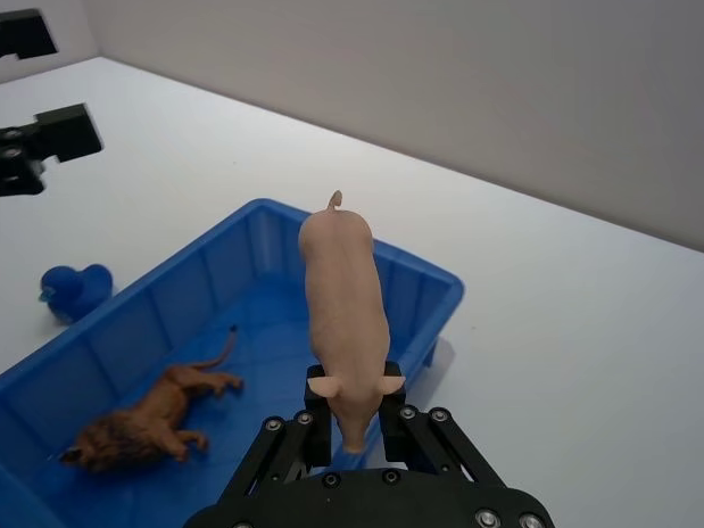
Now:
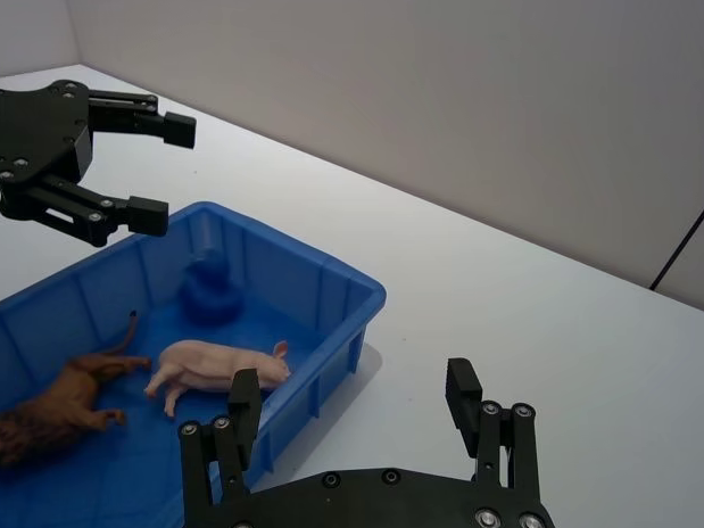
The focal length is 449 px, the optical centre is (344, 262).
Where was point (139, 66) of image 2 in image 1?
[162, 55]
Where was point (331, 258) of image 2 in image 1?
[401, 252]
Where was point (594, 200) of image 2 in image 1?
[659, 167]
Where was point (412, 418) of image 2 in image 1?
[494, 410]
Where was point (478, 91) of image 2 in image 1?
[529, 58]
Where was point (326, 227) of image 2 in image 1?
[376, 212]
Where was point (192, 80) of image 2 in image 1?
[219, 65]
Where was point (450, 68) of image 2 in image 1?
[499, 35]
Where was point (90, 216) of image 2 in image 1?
moved
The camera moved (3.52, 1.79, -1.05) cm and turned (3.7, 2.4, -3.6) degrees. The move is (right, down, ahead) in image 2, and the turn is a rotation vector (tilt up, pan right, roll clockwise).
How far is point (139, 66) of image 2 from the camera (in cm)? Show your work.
Match in image 1: (162, 55)
Lens distortion: small
Without the rotation = (162, 55) rotated by (-3.7, -2.4, 3.6) degrees = (158, 75)
Disparity in x = 158 − 139 = 19 px
Pixels from centre = 158 − 344 = -186 px
Depth = (focal length × move right − pixels from centre × move ahead) ÷ disparity = (449 × 3.52 − (-186) × (-1.05)) ÷ 19 = (1580.48 − 195.3) ÷ 19 = 1385.18 ÷ 19 = 72.9 cm
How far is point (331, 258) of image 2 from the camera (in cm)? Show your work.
Match in image 1: (401, 252)
Lens distortion: small
Without the rotation = (401, 252) rotated by (-3.7, -2.4, 3.6) degrees = (382, 284)
Disparity in x = 382 − 331 = 51 px
Pixels from centre = 382 − 344 = 38 px
Depth = (focal length × move right − pixels from centre × move ahead) ÷ disparity = (449 × 3.52 − 38 × (-1.05)) ÷ 51 = (1580.48 − (-39.9)) ÷ 51 = 1620.38 ÷ 51 = 31.8 cm
